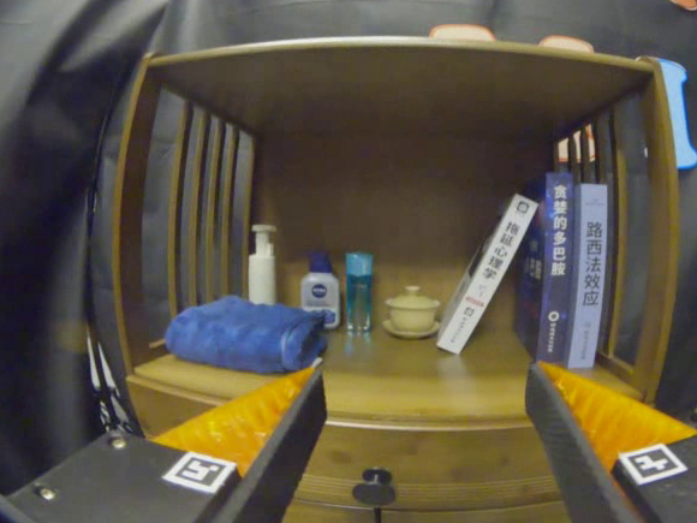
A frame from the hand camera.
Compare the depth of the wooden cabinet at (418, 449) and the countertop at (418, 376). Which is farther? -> countertop
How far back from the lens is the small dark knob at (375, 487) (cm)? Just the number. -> 29.7
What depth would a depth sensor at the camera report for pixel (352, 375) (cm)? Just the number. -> 43.5
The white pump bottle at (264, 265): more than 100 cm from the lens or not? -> no
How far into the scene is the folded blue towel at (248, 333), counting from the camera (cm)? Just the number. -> 41.9
